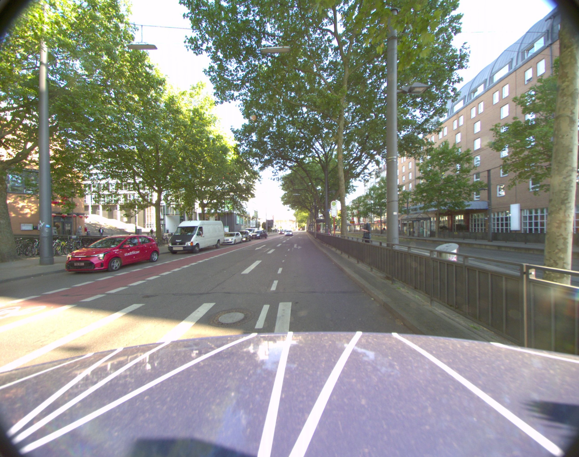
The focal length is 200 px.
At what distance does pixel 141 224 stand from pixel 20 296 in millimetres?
67410

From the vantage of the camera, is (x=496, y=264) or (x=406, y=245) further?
(x=406, y=245)

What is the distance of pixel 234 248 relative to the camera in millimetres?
19513

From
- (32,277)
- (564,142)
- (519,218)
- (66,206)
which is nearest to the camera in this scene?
(564,142)

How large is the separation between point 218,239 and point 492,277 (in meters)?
18.6

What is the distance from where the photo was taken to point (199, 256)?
45.7 feet

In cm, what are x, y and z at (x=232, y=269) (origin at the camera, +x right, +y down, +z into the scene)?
(-248, 166, 863)

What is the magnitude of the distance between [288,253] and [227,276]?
274 inches

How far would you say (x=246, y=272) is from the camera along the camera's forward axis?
798cm

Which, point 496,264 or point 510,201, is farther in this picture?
point 510,201

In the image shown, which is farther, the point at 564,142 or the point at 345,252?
the point at 345,252

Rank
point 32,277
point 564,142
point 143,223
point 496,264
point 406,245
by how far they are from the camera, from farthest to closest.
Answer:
1. point 143,223
2. point 406,245
3. point 496,264
4. point 32,277
5. point 564,142

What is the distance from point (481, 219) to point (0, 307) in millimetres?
49840

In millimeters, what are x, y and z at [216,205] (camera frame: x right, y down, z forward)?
(-11632, -3946, 31828)

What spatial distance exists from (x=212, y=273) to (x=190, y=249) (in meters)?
7.03

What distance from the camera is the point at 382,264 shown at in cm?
534

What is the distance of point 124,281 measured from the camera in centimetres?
717

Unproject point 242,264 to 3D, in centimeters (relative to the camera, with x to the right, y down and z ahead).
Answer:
(-234, 165, 980)

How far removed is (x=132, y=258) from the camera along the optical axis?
30.6 ft

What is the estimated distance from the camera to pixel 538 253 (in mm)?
11424

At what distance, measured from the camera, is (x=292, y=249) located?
1643 centimetres

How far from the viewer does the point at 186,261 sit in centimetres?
1171

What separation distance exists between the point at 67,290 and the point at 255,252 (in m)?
10.1
